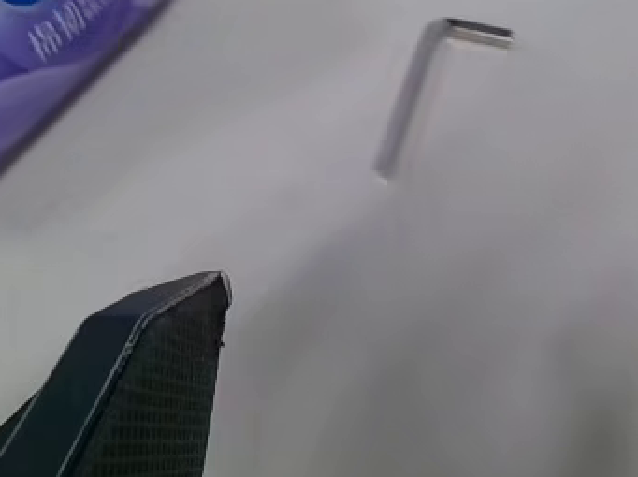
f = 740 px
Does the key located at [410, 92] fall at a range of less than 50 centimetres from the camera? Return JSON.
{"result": true}
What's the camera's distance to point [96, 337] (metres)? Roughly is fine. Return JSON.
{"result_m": 0.08}
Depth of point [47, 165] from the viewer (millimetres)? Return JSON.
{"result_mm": 194}
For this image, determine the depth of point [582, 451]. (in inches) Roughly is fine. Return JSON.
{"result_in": 6}
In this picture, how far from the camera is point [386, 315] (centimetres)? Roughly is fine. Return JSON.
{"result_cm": 17}
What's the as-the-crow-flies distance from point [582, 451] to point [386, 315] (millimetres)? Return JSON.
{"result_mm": 51}
